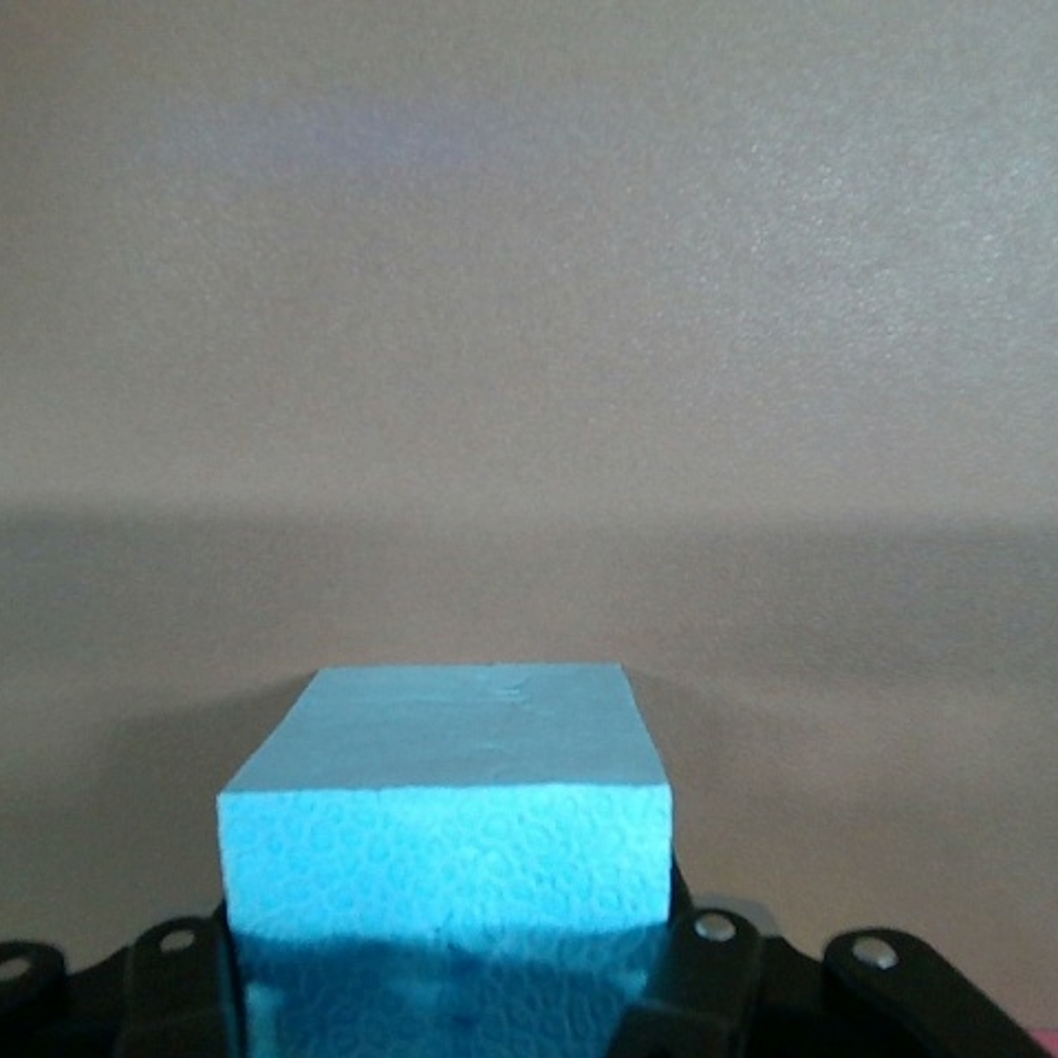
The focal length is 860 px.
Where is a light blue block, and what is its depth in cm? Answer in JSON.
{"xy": [446, 838], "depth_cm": 10.8}
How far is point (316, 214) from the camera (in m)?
0.156
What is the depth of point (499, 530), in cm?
16.6
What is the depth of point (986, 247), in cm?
15.8
